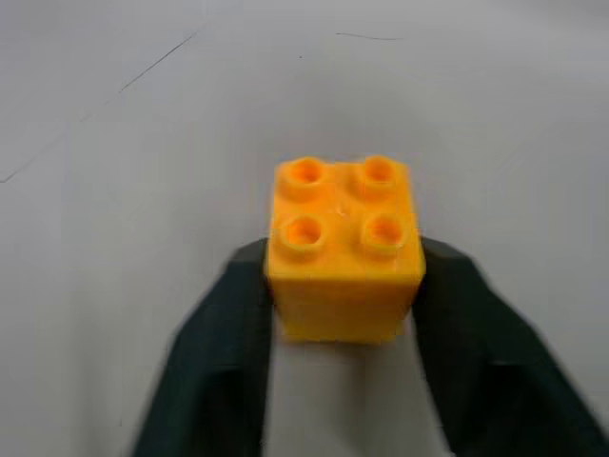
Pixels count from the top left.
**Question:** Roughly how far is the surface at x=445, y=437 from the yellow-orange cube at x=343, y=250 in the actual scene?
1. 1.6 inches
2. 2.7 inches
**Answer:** 1

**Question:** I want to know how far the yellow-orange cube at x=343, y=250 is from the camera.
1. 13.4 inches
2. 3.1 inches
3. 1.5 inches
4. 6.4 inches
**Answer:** 2

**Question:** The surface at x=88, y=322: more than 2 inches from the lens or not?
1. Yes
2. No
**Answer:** 1

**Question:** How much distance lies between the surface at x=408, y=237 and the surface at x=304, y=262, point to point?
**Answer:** 0.9 inches

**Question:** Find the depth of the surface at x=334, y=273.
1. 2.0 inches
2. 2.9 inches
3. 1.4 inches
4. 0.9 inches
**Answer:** 2

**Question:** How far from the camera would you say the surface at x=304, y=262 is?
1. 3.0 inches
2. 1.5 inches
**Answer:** 1

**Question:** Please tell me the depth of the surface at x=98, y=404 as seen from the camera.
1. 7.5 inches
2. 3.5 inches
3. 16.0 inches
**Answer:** 2

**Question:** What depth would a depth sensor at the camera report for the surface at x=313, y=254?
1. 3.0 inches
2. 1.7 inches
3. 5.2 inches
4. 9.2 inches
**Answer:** 1

